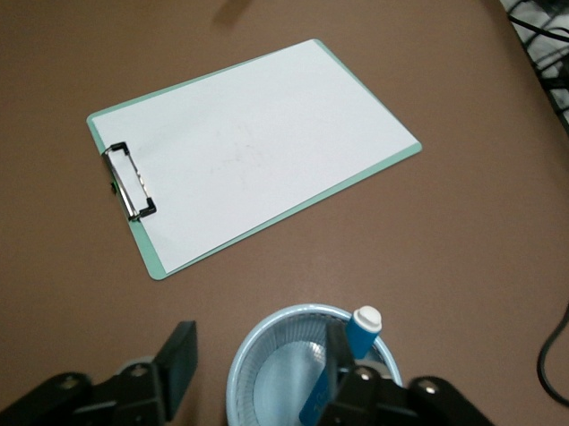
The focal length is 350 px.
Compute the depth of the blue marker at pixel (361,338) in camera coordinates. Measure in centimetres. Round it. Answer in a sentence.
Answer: The blue marker at pixel (361,338) has a depth from the camera of 16 cm.
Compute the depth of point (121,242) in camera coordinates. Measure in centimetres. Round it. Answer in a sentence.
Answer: Point (121,242) has a depth from the camera of 31 cm.
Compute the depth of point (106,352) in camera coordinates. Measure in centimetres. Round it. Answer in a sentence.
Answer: Point (106,352) has a depth from the camera of 27 cm.
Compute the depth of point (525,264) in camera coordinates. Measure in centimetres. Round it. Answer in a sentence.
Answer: Point (525,264) has a depth from the camera of 32 cm.
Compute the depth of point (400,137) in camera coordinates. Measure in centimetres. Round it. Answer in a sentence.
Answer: Point (400,137) has a depth from the camera of 39 cm.
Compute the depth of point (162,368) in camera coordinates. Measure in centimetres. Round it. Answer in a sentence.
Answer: Point (162,368) has a depth from the camera of 12 cm.
